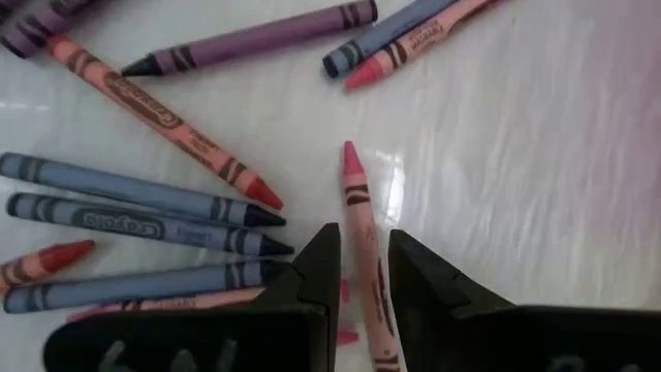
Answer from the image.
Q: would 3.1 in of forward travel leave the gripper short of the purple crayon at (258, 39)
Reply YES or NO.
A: NO
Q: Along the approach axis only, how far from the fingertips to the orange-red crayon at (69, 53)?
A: approx. 0.9 in
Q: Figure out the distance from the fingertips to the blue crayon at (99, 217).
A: approx. 3.3 in
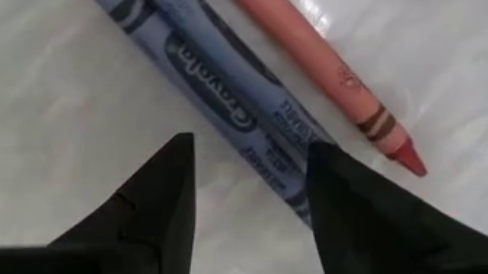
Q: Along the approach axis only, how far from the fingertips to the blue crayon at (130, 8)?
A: approx. 0.6 in
